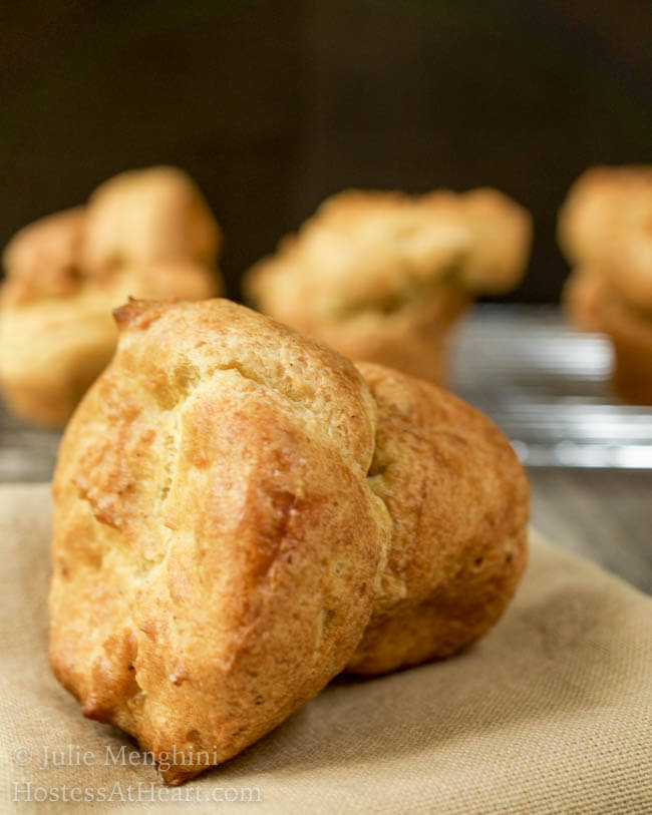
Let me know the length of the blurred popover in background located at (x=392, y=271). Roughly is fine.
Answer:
86 mm.
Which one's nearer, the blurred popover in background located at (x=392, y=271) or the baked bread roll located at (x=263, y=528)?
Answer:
The baked bread roll.
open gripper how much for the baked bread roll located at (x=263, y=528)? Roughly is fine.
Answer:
80 mm.
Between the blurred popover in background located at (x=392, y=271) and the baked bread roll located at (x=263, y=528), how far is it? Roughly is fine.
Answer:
199 mm.
